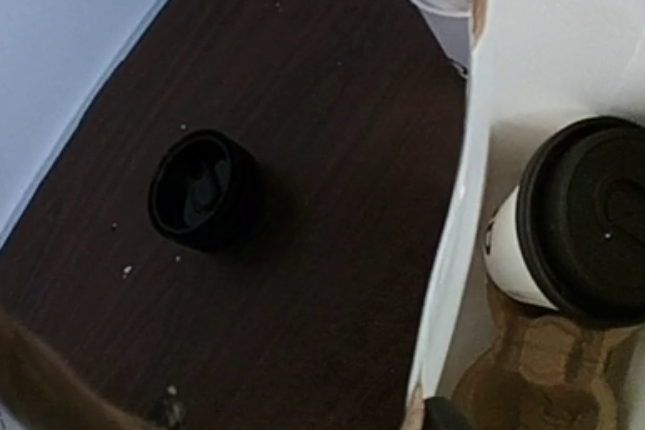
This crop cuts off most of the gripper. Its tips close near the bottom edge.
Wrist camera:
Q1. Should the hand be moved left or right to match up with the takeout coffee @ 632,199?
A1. right

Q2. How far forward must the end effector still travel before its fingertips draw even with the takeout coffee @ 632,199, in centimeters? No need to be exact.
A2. approximately 10 cm

